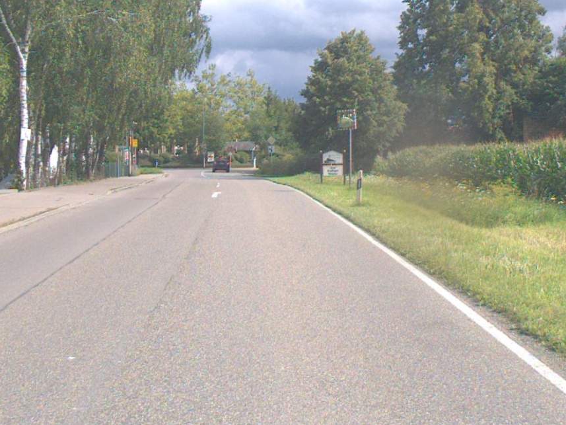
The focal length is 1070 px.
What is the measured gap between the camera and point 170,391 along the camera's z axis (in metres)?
6.87

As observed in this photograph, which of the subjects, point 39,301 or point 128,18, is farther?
point 128,18

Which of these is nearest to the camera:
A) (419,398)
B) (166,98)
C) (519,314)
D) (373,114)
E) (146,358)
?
(419,398)

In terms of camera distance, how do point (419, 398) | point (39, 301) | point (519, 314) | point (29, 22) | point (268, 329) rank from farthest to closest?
1. point (29, 22)
2. point (39, 301)
3. point (519, 314)
4. point (268, 329)
5. point (419, 398)

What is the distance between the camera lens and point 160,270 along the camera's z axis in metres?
13.5

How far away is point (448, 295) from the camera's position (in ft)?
37.0

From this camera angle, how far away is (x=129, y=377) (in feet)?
23.7

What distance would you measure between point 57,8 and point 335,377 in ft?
102

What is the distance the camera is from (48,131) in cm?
4337

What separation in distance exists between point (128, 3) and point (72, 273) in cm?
2577

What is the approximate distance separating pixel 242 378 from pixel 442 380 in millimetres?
1339

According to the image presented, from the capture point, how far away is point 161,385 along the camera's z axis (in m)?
7.03

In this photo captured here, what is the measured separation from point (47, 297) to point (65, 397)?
4.57 meters

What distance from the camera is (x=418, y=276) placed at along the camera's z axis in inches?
514

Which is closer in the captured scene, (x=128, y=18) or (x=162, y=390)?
(x=162, y=390)

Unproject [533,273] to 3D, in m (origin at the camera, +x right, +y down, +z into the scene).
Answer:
(2.86, 0.67, 12.21)

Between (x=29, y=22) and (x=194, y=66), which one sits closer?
(x=29, y=22)

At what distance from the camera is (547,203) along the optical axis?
27252 mm

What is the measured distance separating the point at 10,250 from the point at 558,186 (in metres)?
18.8

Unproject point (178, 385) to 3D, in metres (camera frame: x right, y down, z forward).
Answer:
(-0.68, 1.06, 7.00)

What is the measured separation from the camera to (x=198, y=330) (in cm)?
904

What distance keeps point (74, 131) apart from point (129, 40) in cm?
1114

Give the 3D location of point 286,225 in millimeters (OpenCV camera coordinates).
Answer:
(81, 253, 21382)
